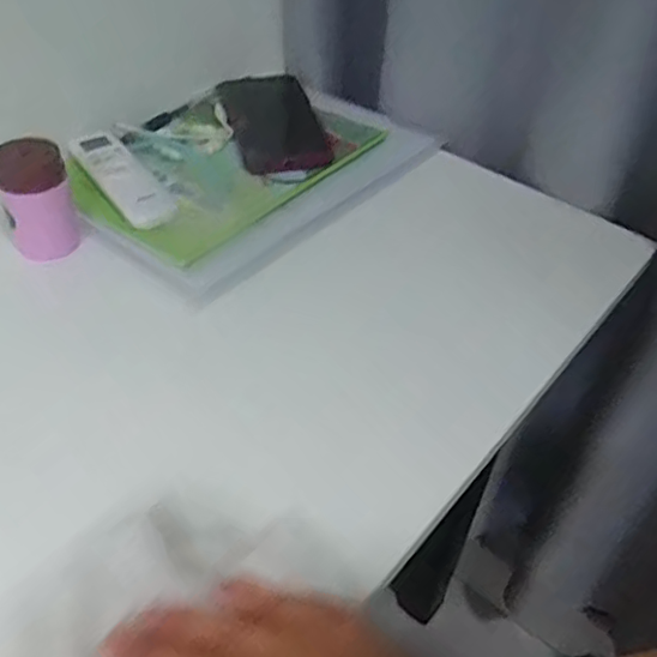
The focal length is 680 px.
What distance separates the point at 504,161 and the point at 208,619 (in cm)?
50.2

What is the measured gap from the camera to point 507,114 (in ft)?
2.002

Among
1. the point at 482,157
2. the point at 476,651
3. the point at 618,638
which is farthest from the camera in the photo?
the point at 476,651

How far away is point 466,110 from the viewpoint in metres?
0.647

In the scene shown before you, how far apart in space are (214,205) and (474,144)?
276mm

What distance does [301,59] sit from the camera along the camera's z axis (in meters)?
0.733

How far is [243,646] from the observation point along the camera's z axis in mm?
309

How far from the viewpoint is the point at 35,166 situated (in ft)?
1.600

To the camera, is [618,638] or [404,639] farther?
[404,639]

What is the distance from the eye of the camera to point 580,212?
605 millimetres

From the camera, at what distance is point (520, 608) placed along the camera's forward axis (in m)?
0.979

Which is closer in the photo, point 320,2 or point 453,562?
point 320,2

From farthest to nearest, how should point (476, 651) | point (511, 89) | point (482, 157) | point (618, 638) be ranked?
1. point (476, 651)
2. point (618, 638)
3. point (482, 157)
4. point (511, 89)

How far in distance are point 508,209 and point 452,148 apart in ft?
0.293

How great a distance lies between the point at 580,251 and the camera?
645 mm

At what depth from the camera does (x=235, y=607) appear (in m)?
0.324

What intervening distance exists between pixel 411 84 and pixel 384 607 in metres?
0.779

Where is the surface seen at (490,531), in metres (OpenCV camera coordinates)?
(0.225, 0.282, 0.946)

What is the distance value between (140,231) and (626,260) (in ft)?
1.404

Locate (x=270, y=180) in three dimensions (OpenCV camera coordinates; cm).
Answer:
(-4.9, -12.6, 58.1)

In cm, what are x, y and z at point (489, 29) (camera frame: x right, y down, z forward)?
(13.5, -25.0, 57.0)

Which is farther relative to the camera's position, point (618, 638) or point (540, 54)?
point (618, 638)

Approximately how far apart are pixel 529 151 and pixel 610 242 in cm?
11.0
